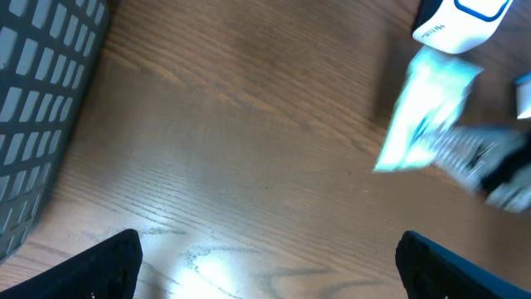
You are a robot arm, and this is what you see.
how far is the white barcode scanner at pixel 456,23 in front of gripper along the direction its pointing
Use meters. Approximately 0.319 meters
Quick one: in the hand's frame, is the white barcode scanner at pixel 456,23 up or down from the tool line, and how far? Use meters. 0.067 meters up
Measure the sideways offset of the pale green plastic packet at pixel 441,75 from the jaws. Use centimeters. 19.7 centimeters right
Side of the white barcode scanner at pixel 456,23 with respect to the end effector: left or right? Right
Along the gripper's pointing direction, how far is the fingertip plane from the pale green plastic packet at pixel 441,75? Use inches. Approximately 9.3 inches
